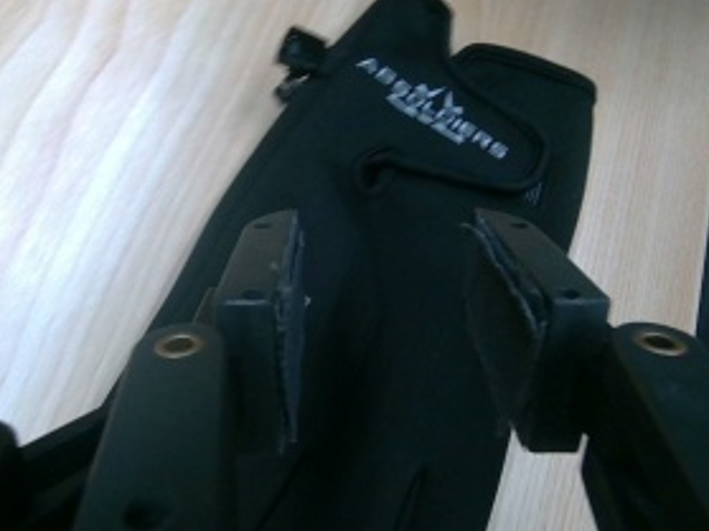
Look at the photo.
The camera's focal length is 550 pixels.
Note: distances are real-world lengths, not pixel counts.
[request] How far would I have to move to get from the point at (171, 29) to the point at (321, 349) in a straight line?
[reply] About 13.6 centimeters.
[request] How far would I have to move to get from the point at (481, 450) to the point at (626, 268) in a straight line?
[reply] About 10.5 centimeters.
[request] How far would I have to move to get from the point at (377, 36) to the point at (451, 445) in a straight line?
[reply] About 12.2 centimeters.
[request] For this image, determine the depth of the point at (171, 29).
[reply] About 19.6 centimeters.
